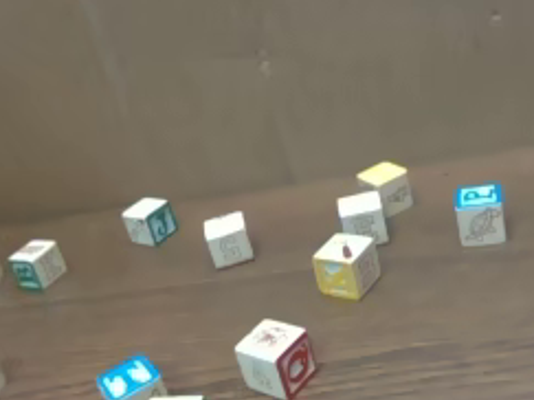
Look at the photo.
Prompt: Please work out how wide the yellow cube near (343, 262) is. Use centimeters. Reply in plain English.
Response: Close to 4.1cm.

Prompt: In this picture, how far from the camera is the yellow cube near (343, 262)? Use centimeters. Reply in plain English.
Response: It's about 44.9cm away.

